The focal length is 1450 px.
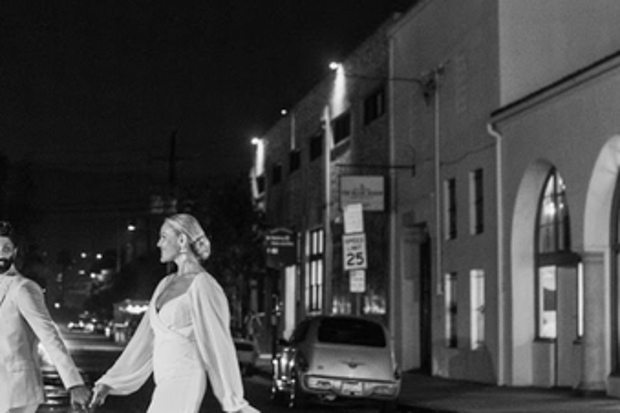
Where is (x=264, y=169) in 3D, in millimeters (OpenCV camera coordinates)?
(-2051, -1675, 64944)

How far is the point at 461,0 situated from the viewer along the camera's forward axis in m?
32.3

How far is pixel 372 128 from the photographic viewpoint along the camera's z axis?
41.7 metres

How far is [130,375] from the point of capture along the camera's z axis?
23.7ft

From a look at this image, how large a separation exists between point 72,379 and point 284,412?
15.2 m

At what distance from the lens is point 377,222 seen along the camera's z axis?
132 feet

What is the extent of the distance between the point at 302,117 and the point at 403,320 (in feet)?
59.2

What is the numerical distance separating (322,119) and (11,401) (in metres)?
42.9

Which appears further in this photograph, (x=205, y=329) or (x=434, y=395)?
(x=434, y=395)

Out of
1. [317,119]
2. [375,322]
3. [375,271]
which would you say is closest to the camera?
[375,322]

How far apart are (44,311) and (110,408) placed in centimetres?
1349

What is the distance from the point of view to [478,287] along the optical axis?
31299 millimetres

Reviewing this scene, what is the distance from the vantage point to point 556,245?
2764cm

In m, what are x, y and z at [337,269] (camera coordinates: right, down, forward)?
(0.85, 1.99, 46.06)

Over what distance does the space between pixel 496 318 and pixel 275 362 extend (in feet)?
19.5

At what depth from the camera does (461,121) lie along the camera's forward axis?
32475 mm

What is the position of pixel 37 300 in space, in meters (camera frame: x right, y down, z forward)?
(-1.43, 0.49, 7.51)

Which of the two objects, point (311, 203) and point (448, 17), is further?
point (311, 203)

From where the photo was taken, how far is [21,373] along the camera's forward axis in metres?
7.38

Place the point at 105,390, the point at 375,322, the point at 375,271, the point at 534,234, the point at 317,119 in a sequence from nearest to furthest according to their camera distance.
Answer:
the point at 105,390 < the point at 375,322 < the point at 534,234 < the point at 375,271 < the point at 317,119

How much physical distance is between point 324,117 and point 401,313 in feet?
41.5

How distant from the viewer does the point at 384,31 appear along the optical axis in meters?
39.7

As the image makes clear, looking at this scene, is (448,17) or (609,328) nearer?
(609,328)
